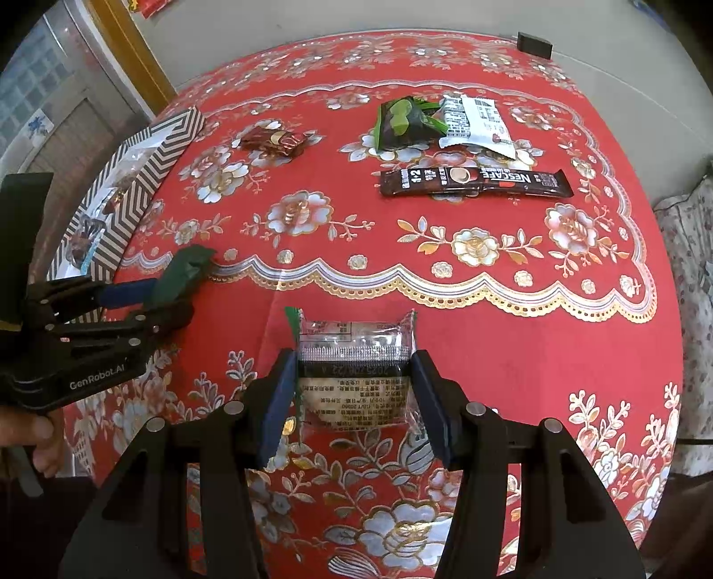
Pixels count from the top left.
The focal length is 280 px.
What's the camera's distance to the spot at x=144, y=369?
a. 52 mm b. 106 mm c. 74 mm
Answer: b
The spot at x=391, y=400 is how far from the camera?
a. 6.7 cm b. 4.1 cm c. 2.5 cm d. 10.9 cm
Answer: d
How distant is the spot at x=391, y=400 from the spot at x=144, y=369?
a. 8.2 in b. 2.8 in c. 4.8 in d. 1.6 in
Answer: c
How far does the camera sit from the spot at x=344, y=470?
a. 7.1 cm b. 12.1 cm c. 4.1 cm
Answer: b
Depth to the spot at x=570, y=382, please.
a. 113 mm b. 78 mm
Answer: a
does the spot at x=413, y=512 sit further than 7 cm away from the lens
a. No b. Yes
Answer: b
